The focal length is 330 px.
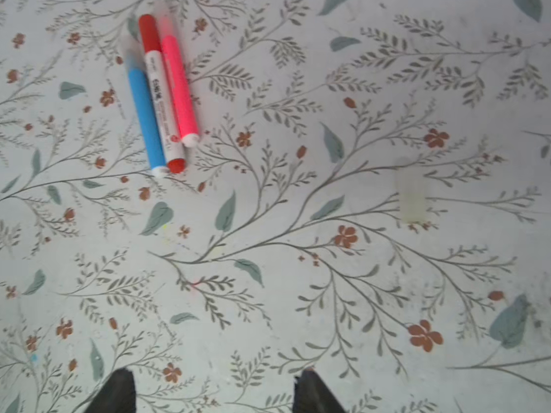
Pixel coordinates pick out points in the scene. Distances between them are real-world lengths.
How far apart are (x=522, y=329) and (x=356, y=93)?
0.179 meters

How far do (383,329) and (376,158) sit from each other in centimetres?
11.3

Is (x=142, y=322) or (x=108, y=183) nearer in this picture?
(x=142, y=322)

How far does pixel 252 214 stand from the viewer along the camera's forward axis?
26.2cm

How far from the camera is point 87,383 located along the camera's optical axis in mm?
251

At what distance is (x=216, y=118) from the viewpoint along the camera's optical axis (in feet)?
0.910

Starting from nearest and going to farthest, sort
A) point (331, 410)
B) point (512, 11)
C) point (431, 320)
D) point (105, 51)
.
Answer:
point (331, 410) → point (431, 320) → point (512, 11) → point (105, 51)

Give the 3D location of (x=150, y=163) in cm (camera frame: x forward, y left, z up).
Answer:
(26.4, 10.7, 3.5)

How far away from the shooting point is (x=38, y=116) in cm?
29.6

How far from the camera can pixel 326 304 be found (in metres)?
0.247

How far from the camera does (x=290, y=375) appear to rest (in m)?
0.241

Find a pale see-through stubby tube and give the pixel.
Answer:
(412, 194)

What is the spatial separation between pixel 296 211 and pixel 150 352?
6.11 inches

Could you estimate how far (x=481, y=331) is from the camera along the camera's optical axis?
23.7 cm

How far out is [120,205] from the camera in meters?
0.273

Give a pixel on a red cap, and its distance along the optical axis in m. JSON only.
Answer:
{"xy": [150, 33], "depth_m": 0.281}

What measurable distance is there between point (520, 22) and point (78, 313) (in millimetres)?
397

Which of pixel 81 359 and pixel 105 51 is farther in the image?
pixel 105 51

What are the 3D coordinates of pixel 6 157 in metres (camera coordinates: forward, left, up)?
(0.293, 0.275, 0.047)
